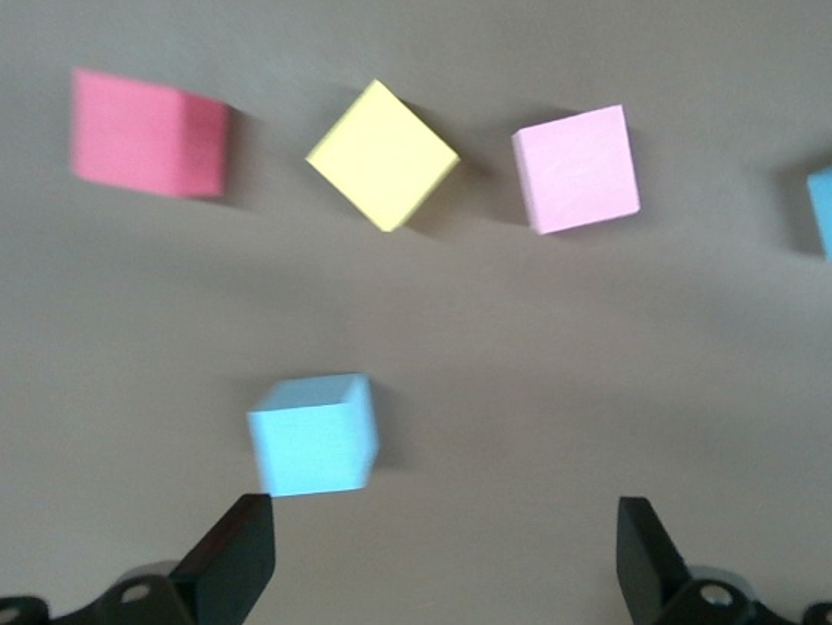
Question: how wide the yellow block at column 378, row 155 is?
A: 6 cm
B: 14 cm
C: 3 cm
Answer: A: 6 cm

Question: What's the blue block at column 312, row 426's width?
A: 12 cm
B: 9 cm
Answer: B: 9 cm

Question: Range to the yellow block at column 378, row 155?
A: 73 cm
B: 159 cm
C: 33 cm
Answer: C: 33 cm

